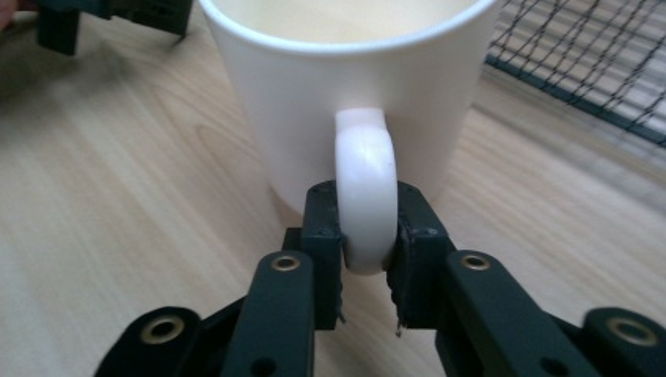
Prompt: So how far away from us is the point at [318, 52] in this picture? Answer in a sentence.
Response: The point at [318, 52] sits about 7cm away.

Prompt: Depth check: is the point at [33, 66] in front of the point at [21, 325] from the camera's point of view?
Response: No.

Prompt: how far apart the point at [530, 183] and the point at [33, 66]
Answer in a sentence.
Response: I'd say 31cm.

Prompt: Is the point at [665, 134] less than 30cm away from where the picture was taken?
Response: Yes.

